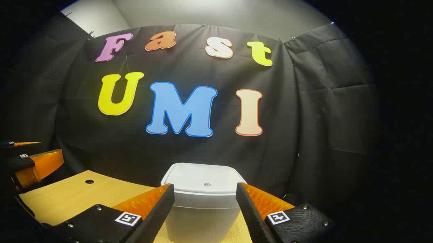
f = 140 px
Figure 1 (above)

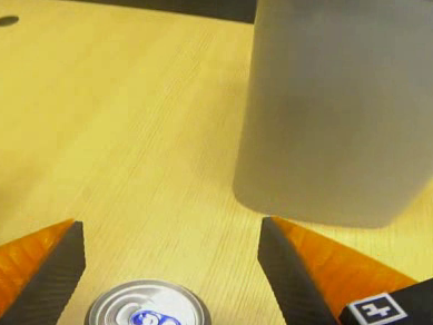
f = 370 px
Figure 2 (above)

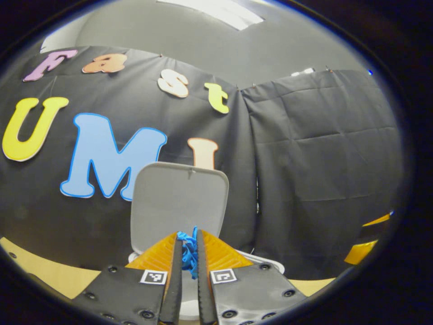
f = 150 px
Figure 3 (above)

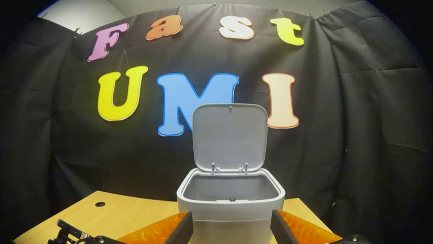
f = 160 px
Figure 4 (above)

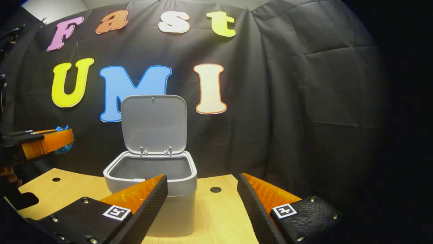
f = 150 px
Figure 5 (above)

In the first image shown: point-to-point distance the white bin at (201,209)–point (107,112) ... 28.5 inches.
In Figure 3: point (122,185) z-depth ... 16.5 inches.
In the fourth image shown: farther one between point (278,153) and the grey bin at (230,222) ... Point (278,153).
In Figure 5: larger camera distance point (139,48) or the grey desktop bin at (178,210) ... Point (139,48).
